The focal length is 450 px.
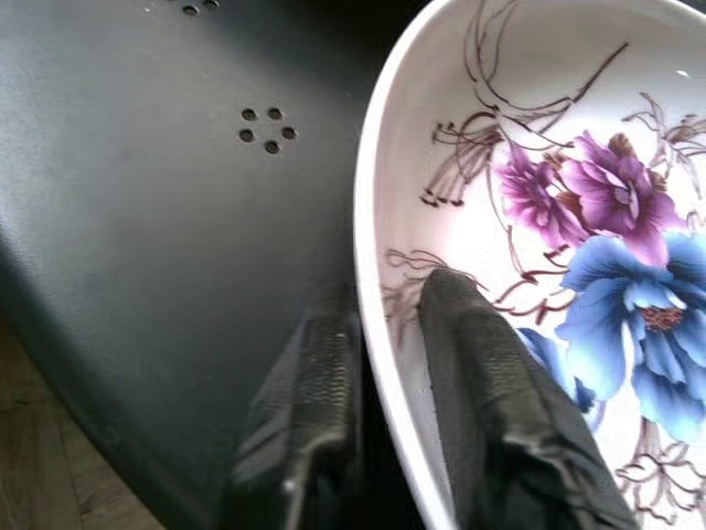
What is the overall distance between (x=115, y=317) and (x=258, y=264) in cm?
3.5

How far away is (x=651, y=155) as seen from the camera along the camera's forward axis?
151 mm

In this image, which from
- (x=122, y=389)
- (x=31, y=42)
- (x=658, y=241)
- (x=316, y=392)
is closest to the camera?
(x=316, y=392)

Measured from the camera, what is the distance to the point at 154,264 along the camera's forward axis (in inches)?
4.23

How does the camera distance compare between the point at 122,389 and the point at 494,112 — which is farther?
the point at 494,112

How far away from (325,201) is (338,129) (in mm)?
25

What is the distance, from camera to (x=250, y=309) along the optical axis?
110 millimetres

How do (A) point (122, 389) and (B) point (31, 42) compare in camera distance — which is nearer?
(A) point (122, 389)

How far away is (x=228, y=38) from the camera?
14.0 centimetres

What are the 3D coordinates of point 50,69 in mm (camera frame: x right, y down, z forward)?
(-79, -50, 117)

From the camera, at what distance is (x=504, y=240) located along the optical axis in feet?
0.417

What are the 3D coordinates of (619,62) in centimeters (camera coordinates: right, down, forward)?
(8.7, -6.4, 14.5)

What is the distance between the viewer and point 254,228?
0.389 feet

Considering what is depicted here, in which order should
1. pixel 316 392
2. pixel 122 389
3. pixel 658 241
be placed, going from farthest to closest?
pixel 658 241, pixel 122 389, pixel 316 392

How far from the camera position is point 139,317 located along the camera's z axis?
102 millimetres

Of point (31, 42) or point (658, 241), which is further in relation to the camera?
point (658, 241)

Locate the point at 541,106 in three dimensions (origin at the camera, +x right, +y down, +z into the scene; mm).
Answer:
(59, -48, 140)

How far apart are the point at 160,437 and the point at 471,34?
0.124 m

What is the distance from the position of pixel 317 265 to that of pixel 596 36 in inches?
4.43

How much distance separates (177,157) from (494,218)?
90 millimetres

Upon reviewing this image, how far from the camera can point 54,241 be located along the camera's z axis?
0.101 m

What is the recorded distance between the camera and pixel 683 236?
144mm

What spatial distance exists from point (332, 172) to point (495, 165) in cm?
4.8
